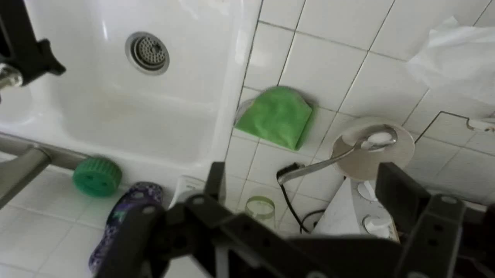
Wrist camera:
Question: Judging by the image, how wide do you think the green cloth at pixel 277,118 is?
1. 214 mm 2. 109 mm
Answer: 2

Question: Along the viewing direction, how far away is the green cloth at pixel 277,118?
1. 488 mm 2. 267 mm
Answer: 1

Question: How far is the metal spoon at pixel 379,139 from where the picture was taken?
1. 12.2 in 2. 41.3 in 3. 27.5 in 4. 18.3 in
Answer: 4

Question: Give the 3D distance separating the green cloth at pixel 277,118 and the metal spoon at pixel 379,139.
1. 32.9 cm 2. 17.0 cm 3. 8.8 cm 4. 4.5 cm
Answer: 2

